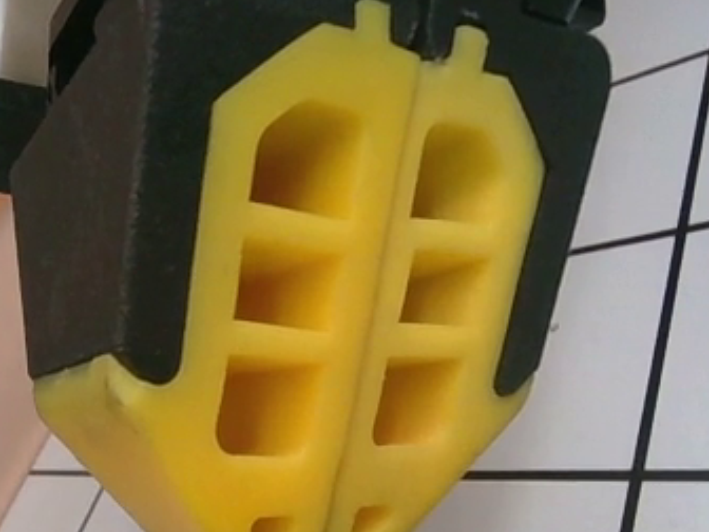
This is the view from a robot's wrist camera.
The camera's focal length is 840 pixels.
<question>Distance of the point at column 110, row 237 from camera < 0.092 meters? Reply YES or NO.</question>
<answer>YES</answer>
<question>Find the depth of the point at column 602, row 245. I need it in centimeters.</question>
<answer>33.4 centimeters</answer>
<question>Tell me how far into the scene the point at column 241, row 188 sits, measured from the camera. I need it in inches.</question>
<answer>2.9 inches</answer>
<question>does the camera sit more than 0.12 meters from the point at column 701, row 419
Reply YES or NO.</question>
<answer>YES</answer>
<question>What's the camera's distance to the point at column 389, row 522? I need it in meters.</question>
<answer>0.092 meters</answer>
